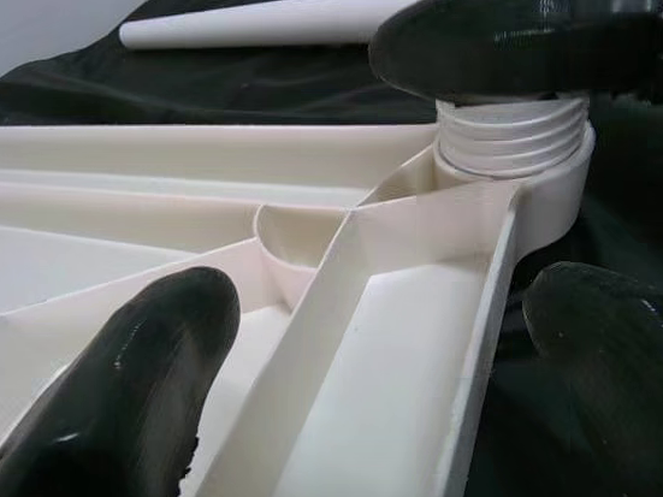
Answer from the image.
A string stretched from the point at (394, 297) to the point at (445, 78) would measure 7.3 centimeters.
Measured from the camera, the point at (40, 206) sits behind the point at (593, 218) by 9.0 centimeters.
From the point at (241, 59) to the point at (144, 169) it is 17.8 centimeters.
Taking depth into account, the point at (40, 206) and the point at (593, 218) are 28.4 centimeters apart.
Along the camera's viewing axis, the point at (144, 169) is 27.7 centimeters out.
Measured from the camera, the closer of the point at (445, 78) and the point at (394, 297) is the point at (445, 78).
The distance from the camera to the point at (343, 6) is 36.2 centimeters.
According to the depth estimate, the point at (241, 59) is 41.1 centimeters from the camera.
